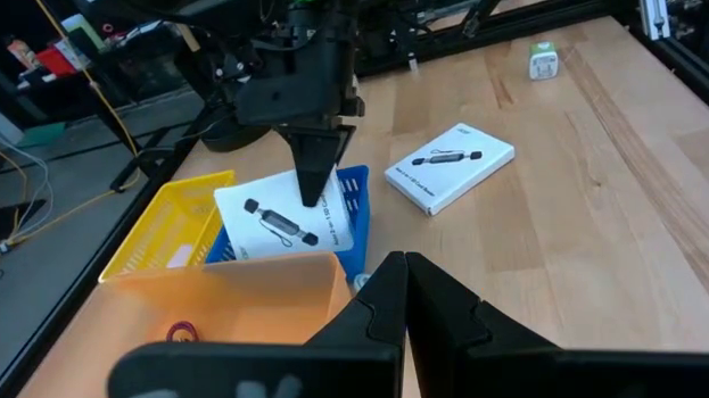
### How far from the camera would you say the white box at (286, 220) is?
~33.0 cm

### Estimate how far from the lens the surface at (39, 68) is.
~227.5 cm

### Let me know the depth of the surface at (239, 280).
~33.4 cm

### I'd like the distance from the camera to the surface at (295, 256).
~30.0 cm

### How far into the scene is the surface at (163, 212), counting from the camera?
~46.6 cm

